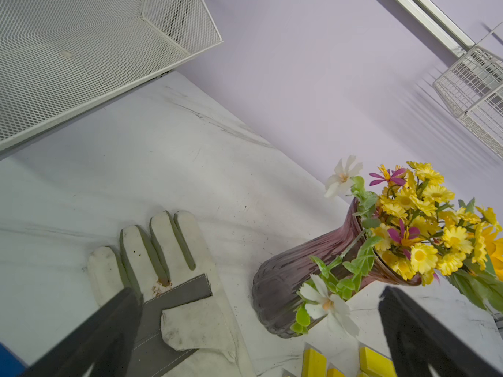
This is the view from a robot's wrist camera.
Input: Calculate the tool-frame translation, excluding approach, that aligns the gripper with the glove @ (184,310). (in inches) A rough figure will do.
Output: Go 4 in left and 8 in down.
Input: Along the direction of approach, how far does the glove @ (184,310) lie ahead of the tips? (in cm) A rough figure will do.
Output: Around 13 cm to go.
